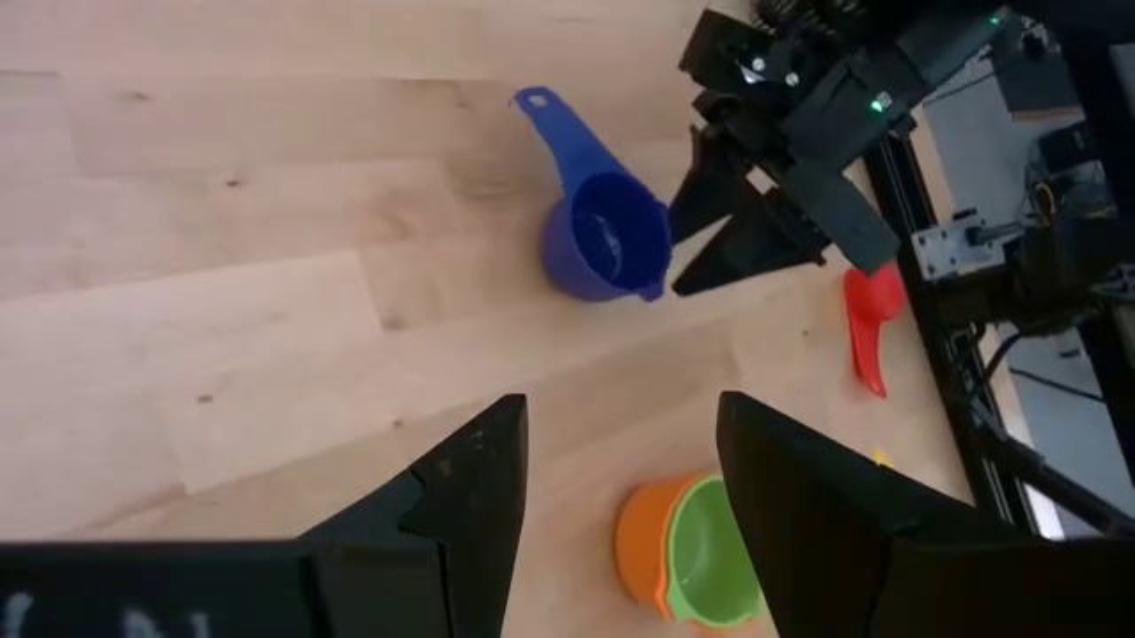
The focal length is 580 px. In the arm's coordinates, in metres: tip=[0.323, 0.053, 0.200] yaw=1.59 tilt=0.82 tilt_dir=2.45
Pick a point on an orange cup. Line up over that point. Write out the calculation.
Orange cup: at (648, 511)
Where the gripper would land: (345, 449)
Offset right in the image ~ 0.162 m
Offset up in the image ~ -0.034 m
Image right, in the arm's axes = (cos(yaw), sin(yaw)) = (cos(1.59), sin(1.59)) = (-0.019, 1.000)
Image up, in the arm's axes = (-sin(yaw), cos(yaw)) = (-1.000, -0.019)
Move = offset right * image right + offset up * image up = 0.162 * (-0.019, 1.000) + (-0.034) * (-1.000, -0.019) = (0.031, 0.163) m
Target = tip + move = (0.323, 0.053) + (0.031, 0.163) = (0.354, 0.216) m
Distance to move = sqrt(0.031**2 + 0.163**2) = 0.166 m
Lined up before moving (within 0.02 m)? 0.166 >= 0.02, so no
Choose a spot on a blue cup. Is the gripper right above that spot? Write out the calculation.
Blue cup: at (605, 241)
Where the gripper would land: (345, 449)
Offset right in the image ~ 0.144 m
Offset up in the image ~ 0.131 m
Image right, in the arm's axes = (cos(yaw), sin(yaw)) = (cos(1.59), sin(1.59)) = (-0.019, 1.000)
Image up, in the arm's axes = (-sin(yaw), cos(yaw)) = (-1.000, -0.019)
Move = offset right * image right + offset up * image up = 0.144 * (-0.019, 1.000) + 0.131 * (-1.000, -0.019) = (-0.134, 0.142) m
Target = tip + move = (0.323, 0.053) + (-0.134, 0.142) = (0.189, 0.195) m
Distance to move = sqrt((-0.134)**2 + 0.142**2) = 0.195 m
Lined up (within 0.02 m)? 0.195 >= 0.02, so no
